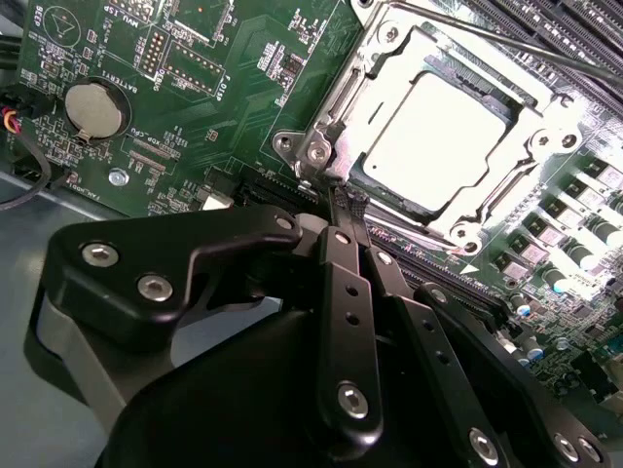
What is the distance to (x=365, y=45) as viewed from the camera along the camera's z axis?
0.126 meters

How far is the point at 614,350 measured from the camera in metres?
0.200

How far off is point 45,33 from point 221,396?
139mm

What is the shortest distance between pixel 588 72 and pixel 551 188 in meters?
0.045

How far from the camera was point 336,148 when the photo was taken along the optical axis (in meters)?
0.142

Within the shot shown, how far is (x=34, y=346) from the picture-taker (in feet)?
0.258

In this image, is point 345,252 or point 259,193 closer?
point 345,252

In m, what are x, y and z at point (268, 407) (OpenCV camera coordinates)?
(-0.007, 0.030, 0.067)

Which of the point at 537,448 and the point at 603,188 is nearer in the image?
the point at 537,448

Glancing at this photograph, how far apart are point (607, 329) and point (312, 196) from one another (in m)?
0.170

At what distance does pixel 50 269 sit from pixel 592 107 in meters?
0.176

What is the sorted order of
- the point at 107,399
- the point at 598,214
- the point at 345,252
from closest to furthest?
1. the point at 107,399
2. the point at 345,252
3. the point at 598,214

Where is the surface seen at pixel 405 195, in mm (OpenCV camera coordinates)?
(37, -14, 151)

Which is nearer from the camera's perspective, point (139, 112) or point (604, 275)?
point (139, 112)

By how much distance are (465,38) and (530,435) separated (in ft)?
0.386

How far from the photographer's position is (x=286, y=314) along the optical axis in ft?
0.300

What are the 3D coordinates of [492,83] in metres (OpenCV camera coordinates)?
(0.063, -0.051, 0.131)

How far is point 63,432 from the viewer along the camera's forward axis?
24.1cm

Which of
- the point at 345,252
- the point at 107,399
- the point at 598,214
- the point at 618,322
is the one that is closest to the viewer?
the point at 107,399

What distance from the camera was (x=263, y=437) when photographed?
0.062 m

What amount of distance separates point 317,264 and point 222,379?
0.047 m

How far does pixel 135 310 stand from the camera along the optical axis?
66mm

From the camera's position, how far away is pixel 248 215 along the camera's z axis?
10.7 centimetres
